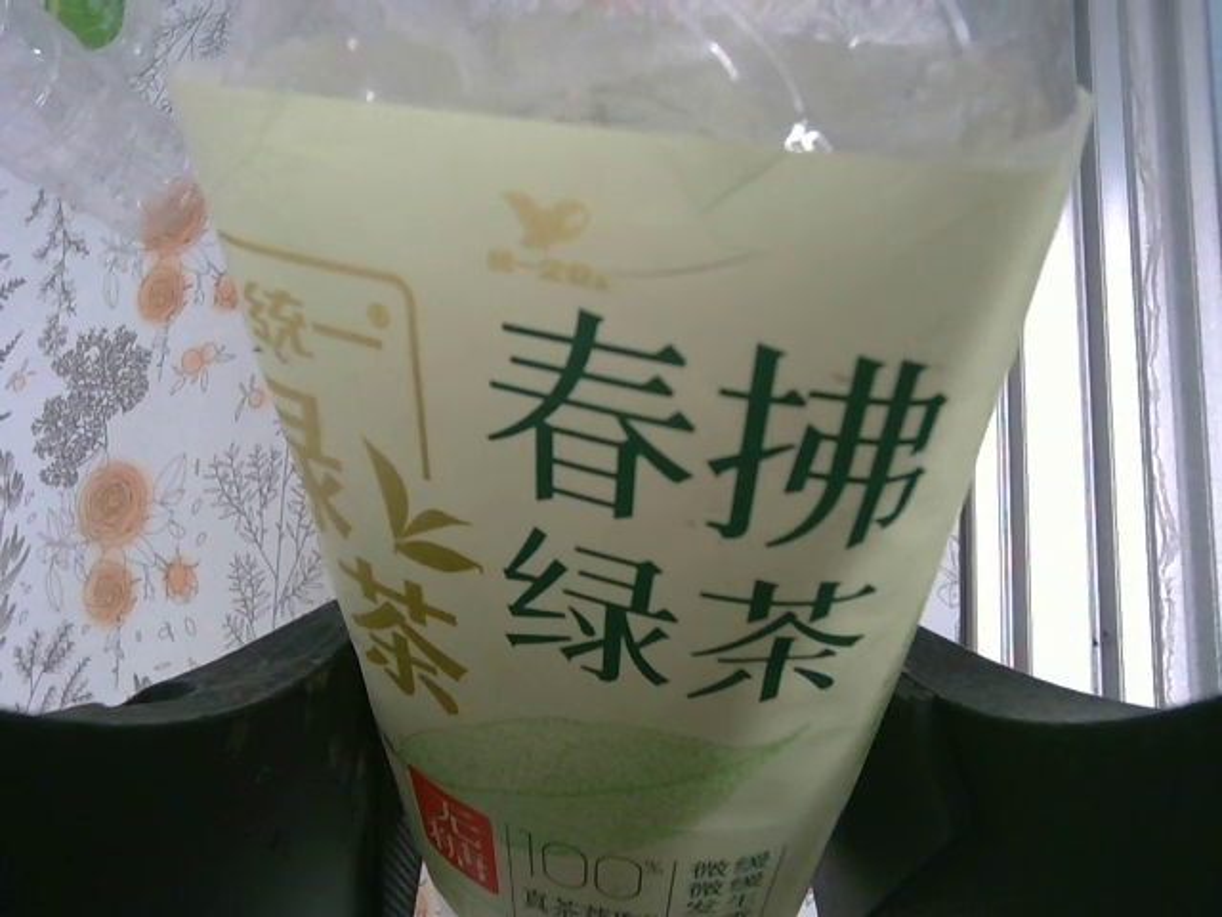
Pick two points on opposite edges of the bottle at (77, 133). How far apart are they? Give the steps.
Physical span ≈ 7.3 cm
Opposite edges: (38, 186), (123, 73)
Span in pixels = √((123 - 38)² + (186 - 73)²) = 141 px
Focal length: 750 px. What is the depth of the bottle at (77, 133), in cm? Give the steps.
Distance from the camera = focal length · physical span / span in pixels = 750 · 7.3 / 141 = 38.8 cm
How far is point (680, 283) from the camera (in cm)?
4.4
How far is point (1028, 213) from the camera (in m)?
0.044
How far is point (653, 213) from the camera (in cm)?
4.2
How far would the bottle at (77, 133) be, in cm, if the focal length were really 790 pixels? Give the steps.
Distance from the camera = focal length · physical span / span in pixels = 790 · 7.3 / 141 = 40.9 cm
